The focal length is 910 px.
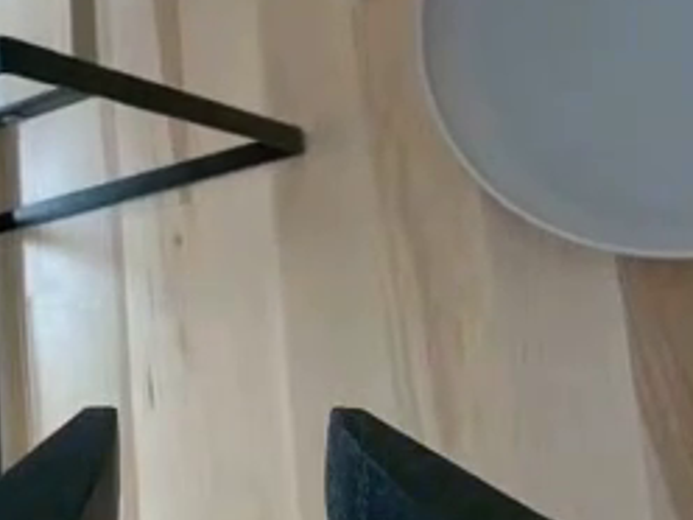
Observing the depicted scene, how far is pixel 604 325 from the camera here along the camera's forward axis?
34.4 centimetres

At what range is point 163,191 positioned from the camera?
0.440 m

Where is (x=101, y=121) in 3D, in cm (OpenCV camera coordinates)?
(-12.9, -7.3, 46.4)

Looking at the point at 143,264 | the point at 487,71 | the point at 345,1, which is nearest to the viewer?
the point at 487,71

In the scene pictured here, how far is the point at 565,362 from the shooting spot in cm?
34.8

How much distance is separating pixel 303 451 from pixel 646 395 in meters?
0.136

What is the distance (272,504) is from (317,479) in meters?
0.025

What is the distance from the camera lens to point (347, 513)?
0.316 ft

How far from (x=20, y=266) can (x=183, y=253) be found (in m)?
0.111

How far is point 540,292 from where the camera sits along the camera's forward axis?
35.5cm

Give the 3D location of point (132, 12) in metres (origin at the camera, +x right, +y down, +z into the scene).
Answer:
(-0.111, -0.128, 0.461)

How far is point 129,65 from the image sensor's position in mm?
458

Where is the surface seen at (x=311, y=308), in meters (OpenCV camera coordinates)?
(-0.017, 0.021, 0.396)

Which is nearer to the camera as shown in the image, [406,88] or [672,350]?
[672,350]

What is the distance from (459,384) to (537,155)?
0.298 ft

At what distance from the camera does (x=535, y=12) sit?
1.205 ft

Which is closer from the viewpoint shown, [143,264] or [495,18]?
[495,18]

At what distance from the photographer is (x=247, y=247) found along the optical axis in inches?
16.30

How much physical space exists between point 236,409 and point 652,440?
16.8cm

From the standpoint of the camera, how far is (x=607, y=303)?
344mm

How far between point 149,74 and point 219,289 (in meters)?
0.120

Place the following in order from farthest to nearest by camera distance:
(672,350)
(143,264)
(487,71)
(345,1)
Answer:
(143,264) > (345,1) > (487,71) > (672,350)

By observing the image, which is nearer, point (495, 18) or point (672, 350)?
point (672, 350)
